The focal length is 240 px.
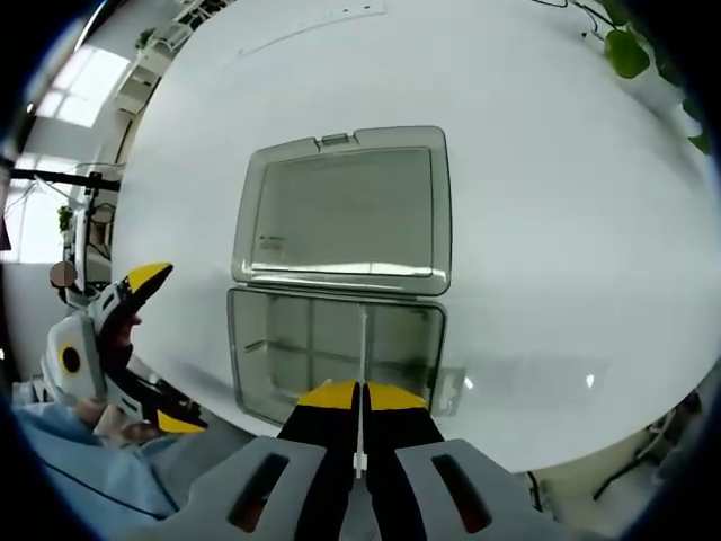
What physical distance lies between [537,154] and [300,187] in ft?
0.669

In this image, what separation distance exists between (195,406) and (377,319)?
32.8 centimetres

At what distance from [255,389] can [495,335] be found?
21.4 centimetres

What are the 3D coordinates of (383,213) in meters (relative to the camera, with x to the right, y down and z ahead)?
(0.015, -0.043, 0.157)

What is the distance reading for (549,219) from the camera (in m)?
0.143

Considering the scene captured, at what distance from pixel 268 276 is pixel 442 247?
0.126m

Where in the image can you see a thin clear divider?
(361, 339)

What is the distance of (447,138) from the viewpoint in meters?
0.165

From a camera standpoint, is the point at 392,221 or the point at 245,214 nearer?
the point at 392,221

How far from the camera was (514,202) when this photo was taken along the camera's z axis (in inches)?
5.99

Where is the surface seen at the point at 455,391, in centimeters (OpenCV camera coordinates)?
(7.7, 9.4, 16.9)

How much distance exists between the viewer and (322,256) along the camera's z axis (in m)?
0.167

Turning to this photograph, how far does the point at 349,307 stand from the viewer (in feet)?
0.625

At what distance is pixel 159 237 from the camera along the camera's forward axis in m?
0.280

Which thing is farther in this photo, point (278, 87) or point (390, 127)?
point (278, 87)

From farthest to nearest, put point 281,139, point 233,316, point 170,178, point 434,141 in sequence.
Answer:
point 170,178 > point 281,139 > point 233,316 > point 434,141

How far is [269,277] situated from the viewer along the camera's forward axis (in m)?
0.173

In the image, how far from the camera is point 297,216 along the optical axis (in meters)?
0.174
